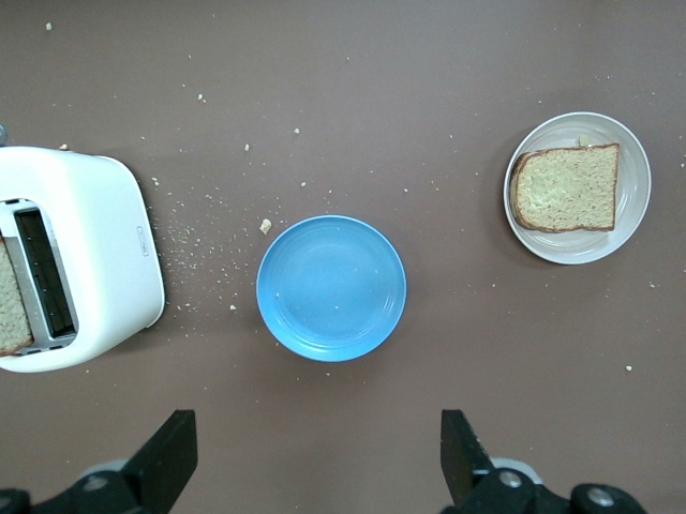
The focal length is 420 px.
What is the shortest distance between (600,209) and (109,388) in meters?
0.717

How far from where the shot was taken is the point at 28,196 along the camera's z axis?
1.270 feet

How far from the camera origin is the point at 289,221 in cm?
56.0

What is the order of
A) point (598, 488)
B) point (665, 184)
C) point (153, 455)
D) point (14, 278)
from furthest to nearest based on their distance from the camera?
1. point (665, 184)
2. point (14, 278)
3. point (153, 455)
4. point (598, 488)

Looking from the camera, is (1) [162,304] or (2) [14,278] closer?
(2) [14,278]

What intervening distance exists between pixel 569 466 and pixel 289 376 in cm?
44.2

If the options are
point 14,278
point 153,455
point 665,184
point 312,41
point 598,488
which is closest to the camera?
point 598,488

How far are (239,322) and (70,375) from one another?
0.252 metres

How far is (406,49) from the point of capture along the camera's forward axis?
53.4cm

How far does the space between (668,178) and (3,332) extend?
0.801m

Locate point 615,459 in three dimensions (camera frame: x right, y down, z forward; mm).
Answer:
(406, 299, 621)

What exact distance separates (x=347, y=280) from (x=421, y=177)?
170 millimetres

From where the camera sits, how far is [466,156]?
1.821 feet

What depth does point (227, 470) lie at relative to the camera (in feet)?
1.989

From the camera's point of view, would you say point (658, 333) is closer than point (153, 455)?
No

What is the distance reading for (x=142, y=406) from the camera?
0.589m

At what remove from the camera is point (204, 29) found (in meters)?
0.523

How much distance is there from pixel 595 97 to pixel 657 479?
572 millimetres

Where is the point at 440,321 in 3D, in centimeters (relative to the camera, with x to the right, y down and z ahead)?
(13.1, 8.4, 58.5)

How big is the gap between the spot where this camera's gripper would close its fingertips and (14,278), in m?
0.395

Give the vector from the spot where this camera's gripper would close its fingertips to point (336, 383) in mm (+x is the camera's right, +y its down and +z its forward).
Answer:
(-5, 112, 429)

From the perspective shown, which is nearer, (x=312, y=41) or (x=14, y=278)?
(x=14, y=278)

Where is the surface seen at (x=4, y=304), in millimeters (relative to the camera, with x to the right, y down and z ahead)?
(-321, 40, 387)

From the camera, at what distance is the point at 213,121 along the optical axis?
53.9cm

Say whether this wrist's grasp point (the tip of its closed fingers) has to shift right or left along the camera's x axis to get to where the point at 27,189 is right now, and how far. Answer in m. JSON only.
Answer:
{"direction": "left", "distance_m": 0.289}

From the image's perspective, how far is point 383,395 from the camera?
1.959 ft

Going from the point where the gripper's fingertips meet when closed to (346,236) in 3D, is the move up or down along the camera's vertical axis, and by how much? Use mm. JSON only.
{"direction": "up", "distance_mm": 97}
